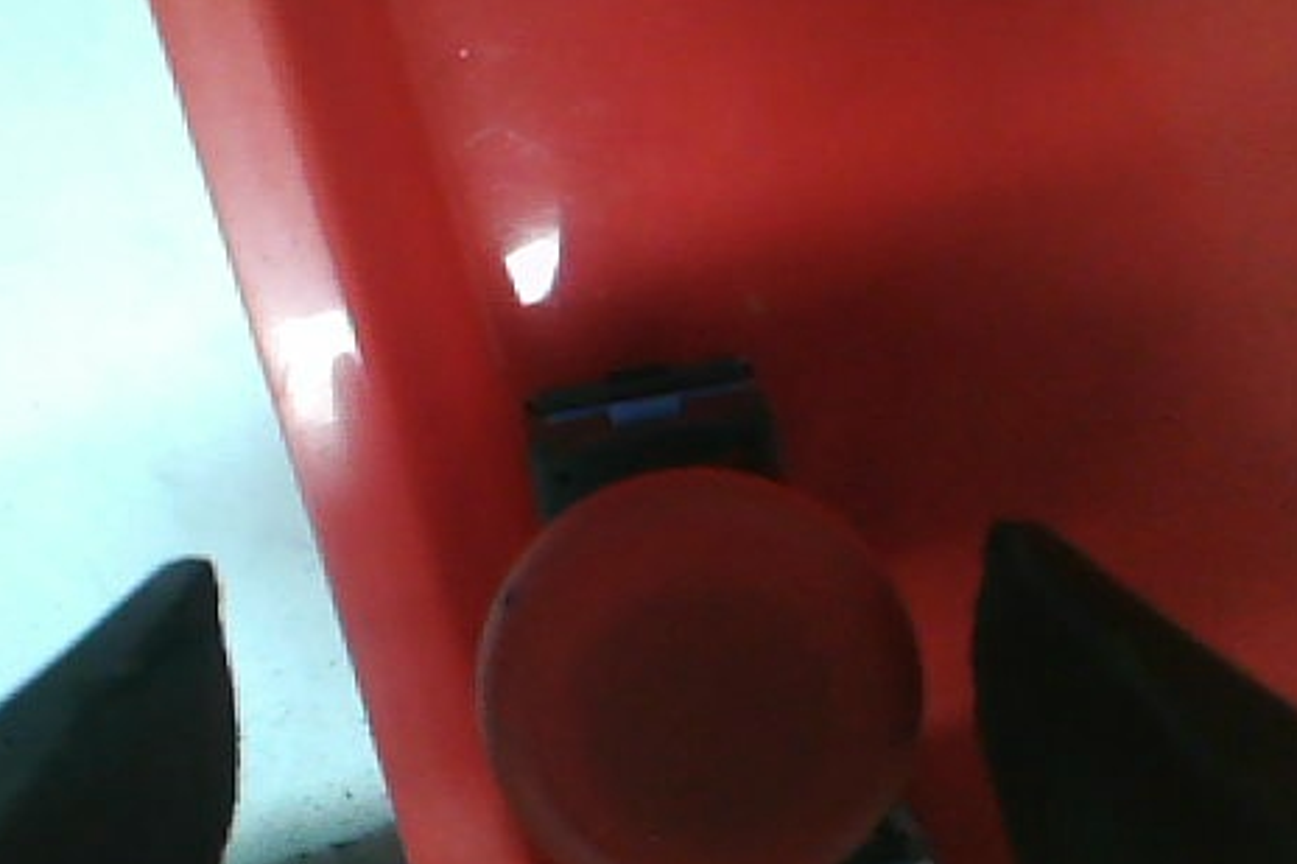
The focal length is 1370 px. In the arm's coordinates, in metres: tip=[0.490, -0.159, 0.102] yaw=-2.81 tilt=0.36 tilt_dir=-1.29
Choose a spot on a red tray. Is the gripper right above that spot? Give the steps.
Red tray: at (968, 34)
Where the gripper would land: (625, 653)
Gap right in the image ~ 0.049 m
Gap up in the image ~ 0.063 m
Image right, in the arm's axes = (cos(yaw), sin(yaw)) = (cos(-2.81), sin(-2.81)) = (-0.946, -0.326)
Image up, in the arm's axes = (-sin(yaw), cos(yaw)) = (0.326, -0.946)
Move = gap right * image right + gap up * image up = 0.049 * (-0.946, -0.326) + 0.063 * (0.326, -0.946) = (-0.026, -0.076) m
Goal = tip + move = (0.490, -0.159) + (-0.026, -0.076) = (0.464, -0.235) m
Distance to move = sqrt((-0.026)**2 + (-0.076)**2) = 0.080 m
Lined up (within 0.02 m)? 0.080 >= 0.02, so no
